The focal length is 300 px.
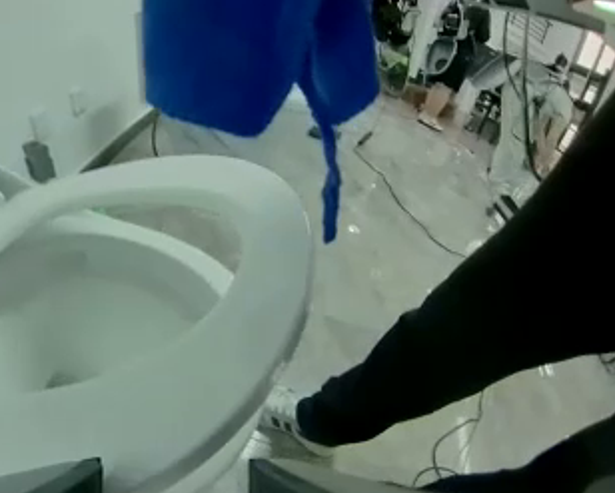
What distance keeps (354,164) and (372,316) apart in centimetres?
107.9

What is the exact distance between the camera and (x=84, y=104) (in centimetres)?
92.6

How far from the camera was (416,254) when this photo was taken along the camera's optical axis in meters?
1.38

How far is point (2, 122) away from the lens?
0.54 meters

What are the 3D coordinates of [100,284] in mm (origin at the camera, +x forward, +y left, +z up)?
(354, 285, -45)

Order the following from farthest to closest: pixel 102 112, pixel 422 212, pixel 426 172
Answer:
pixel 426 172
pixel 422 212
pixel 102 112

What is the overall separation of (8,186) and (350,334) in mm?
905

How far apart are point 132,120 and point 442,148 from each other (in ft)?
8.21

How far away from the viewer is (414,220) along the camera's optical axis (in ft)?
5.25

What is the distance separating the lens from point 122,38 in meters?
1.09

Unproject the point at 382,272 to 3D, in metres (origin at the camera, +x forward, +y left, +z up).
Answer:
(1.200, -0.280, -0.091)

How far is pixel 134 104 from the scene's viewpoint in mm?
1359

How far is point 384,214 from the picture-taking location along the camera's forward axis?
153.1 centimetres

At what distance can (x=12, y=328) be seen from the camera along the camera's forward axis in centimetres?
26.1

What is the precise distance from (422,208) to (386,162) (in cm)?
45.9

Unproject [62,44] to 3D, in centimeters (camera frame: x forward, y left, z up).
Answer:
(71.8, 69.9, 72.9)

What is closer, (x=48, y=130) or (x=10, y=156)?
(x=10, y=156)

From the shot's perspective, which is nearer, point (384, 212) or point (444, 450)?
point (444, 450)

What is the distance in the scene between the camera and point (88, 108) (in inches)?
37.76

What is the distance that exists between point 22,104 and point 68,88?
9.80 inches

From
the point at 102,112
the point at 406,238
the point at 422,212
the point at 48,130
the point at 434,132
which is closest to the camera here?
the point at 48,130

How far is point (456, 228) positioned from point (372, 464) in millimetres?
1389

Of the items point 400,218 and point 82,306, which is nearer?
point 82,306
